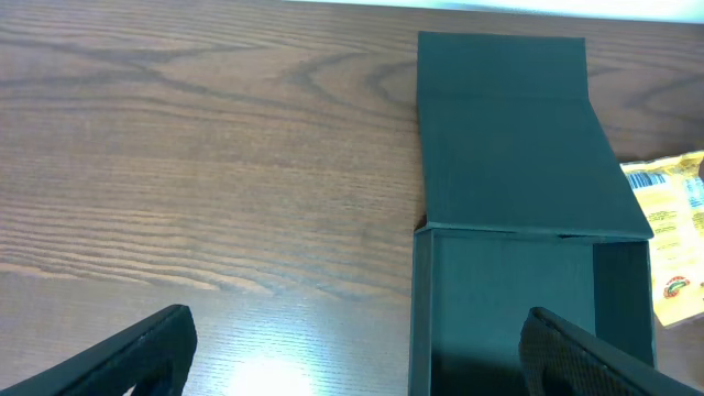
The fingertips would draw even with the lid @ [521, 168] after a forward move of 10.6 inches.
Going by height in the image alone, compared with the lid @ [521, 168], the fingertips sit lower.
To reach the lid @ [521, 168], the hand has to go right.
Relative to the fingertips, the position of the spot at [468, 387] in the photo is lower.
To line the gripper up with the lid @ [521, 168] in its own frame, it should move 6.7 inches to the right and 2.4 inches down.
